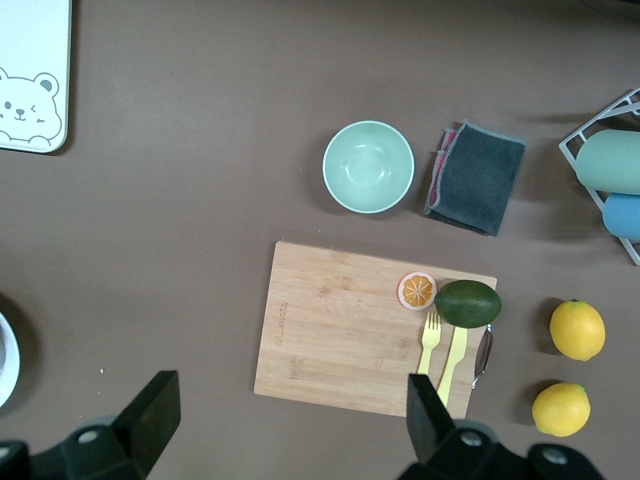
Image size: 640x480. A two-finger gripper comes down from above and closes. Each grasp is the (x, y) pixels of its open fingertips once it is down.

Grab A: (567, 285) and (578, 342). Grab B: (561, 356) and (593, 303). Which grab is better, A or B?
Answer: B

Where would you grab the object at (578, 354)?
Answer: [[554, 352], [592, 303]]

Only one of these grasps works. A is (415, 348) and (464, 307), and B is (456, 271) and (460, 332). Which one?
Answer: B

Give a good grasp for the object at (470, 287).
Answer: [[452, 273], [475, 329]]

